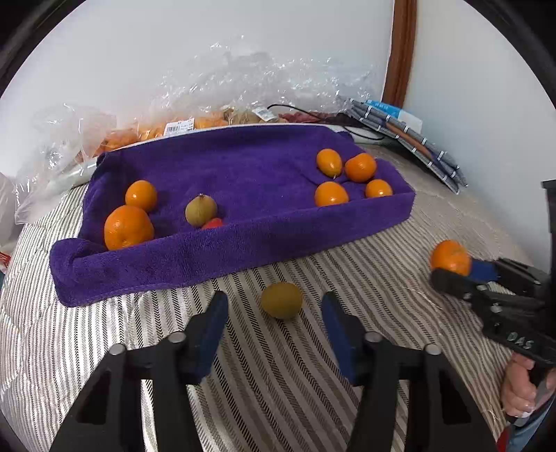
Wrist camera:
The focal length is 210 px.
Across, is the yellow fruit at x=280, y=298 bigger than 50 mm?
no

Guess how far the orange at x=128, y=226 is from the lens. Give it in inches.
about 5.0 in

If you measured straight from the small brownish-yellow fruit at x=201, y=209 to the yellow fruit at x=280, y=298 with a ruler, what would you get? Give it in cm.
about 9.4 cm

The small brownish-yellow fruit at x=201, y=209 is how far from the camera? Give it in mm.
about 163 mm

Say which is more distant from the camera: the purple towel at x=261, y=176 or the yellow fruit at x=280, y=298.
the purple towel

